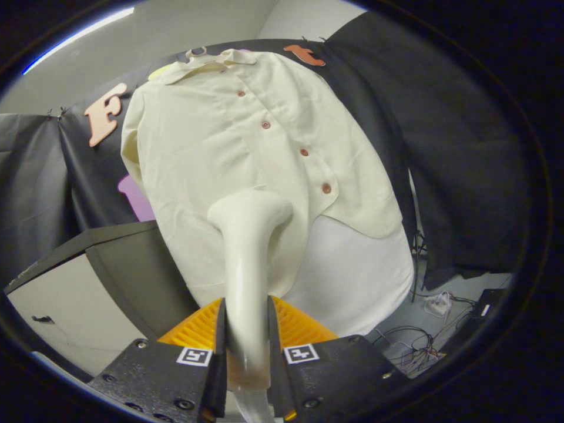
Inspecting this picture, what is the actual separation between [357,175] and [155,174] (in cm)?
32.5

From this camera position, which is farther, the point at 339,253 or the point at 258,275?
the point at 339,253

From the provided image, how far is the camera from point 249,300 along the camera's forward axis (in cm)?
11.7

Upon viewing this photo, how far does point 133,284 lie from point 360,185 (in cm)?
34.9

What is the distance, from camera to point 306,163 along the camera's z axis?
11.53 inches

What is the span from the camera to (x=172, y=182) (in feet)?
0.807

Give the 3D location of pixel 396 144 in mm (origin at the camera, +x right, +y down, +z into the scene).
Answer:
(562, -363, 753)

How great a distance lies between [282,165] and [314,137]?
90 mm

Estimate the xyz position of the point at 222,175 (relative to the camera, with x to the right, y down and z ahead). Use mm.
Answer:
(-84, -61, 263)

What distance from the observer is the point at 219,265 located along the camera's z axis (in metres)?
0.250

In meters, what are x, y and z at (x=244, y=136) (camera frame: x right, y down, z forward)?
(-0.054, -0.135, 0.277)

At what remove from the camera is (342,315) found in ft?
0.913

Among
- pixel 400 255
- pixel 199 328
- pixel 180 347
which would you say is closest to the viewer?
pixel 180 347

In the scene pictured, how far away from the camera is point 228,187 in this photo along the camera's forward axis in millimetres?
263

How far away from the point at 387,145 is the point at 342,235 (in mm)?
702

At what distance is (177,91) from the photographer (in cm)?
26.3

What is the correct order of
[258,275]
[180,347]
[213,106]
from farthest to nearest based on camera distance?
[213,106]
[258,275]
[180,347]

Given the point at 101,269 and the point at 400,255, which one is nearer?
the point at 101,269

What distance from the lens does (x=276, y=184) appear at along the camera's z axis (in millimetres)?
275

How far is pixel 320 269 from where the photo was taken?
0.281 metres

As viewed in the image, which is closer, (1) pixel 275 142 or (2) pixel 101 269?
(2) pixel 101 269

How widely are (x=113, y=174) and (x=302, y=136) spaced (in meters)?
0.694

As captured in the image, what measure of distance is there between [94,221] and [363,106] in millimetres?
1287
